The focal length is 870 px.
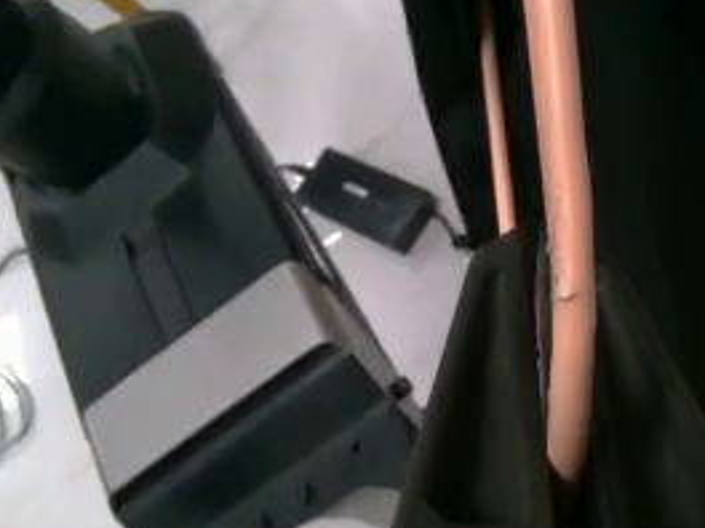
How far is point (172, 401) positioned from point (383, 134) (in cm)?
101.0

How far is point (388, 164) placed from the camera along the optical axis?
1373mm

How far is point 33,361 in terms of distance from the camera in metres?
1.485

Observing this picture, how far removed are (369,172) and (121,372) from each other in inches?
35.92

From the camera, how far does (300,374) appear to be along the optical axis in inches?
16.35

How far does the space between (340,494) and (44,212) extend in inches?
9.59

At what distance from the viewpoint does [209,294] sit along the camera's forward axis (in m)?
0.453

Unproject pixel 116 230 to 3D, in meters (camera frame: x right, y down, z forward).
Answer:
(-0.128, -0.018, 0.496)

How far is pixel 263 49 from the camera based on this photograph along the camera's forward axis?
1588mm

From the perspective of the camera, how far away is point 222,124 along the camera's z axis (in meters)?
0.495

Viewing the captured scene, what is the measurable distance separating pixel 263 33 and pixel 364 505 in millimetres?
1332

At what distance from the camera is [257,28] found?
5.291 ft

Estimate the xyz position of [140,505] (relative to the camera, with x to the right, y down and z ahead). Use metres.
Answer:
(-0.103, 0.119, 0.439)

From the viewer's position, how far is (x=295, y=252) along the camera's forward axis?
1.457ft

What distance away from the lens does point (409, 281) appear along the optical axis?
127.8 centimetres

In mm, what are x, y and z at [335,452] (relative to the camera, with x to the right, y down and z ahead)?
(-7, 90, 417)

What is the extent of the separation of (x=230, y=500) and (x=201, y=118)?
20.9 cm

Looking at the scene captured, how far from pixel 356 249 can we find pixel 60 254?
2.776 ft
